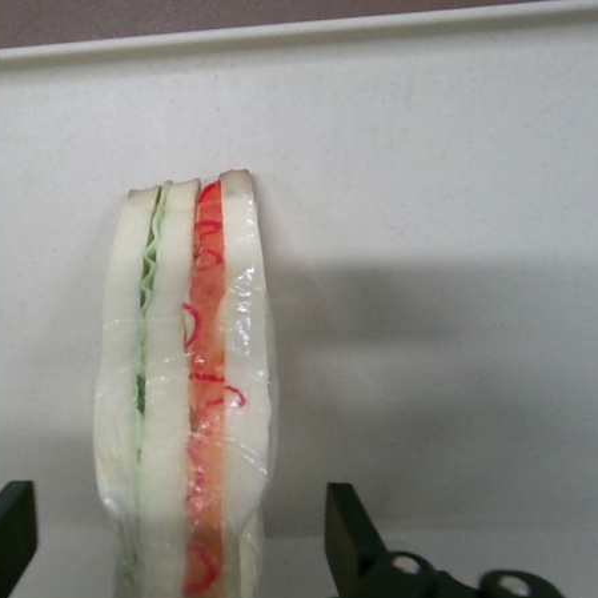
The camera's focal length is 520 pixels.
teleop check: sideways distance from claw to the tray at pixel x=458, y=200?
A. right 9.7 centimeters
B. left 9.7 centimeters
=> A
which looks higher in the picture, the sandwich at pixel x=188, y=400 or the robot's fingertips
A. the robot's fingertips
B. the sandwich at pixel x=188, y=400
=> B
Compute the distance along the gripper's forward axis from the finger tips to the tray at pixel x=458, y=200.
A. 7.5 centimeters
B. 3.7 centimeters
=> B
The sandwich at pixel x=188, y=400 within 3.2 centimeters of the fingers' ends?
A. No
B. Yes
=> A
